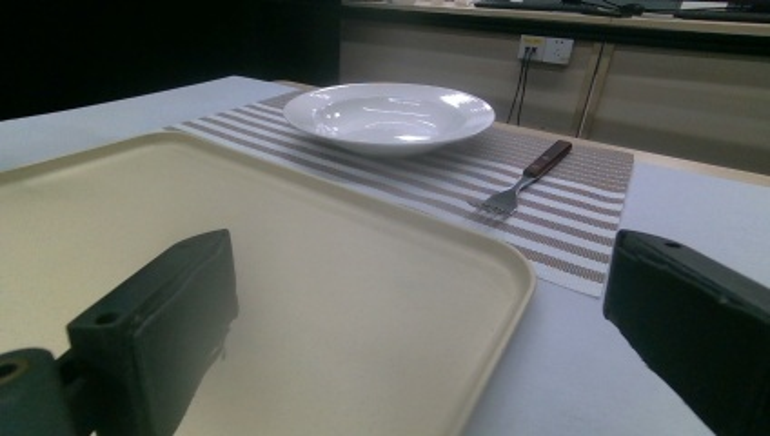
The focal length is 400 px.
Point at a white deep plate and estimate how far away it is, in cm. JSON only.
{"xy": [391, 115], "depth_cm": 46.2}
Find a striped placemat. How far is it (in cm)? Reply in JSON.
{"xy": [582, 198], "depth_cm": 31.7}
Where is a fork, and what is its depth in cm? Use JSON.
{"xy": [523, 186], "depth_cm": 33.0}
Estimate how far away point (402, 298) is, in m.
0.209
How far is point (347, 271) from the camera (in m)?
0.227
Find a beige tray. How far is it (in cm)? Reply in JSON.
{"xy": [271, 264], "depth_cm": 23.3}
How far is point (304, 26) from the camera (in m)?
1.223
